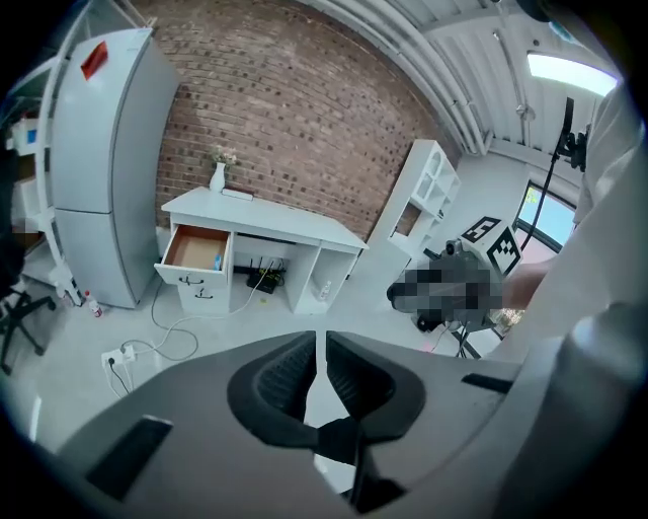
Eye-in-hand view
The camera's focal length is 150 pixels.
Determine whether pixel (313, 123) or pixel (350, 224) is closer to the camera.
pixel (313, 123)
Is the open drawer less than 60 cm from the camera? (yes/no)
no
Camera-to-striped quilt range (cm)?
not in view
